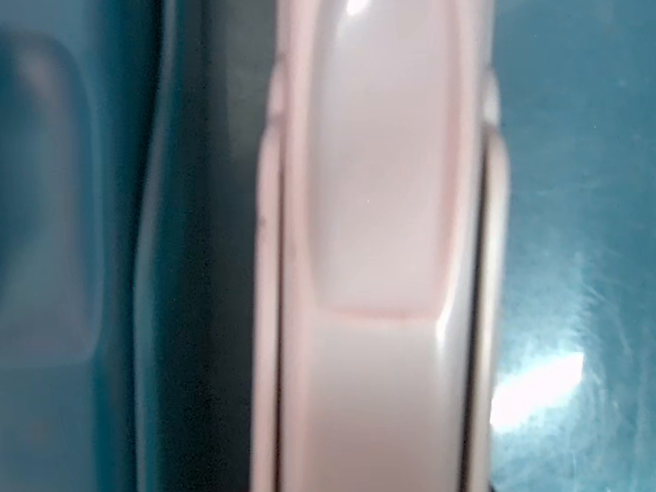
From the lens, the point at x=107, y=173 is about 6.8 cm away.
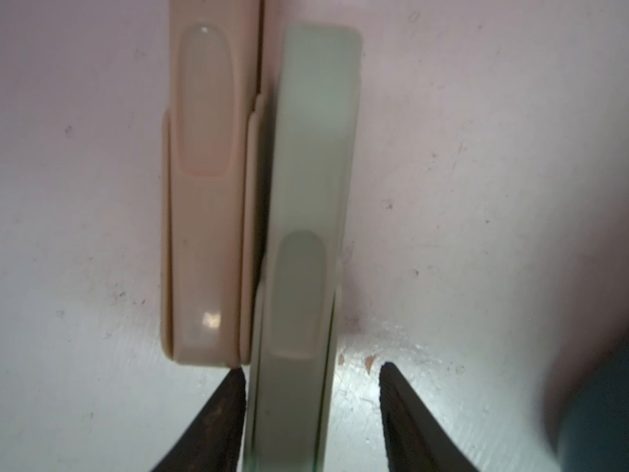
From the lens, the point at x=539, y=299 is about 11.3 cm away.
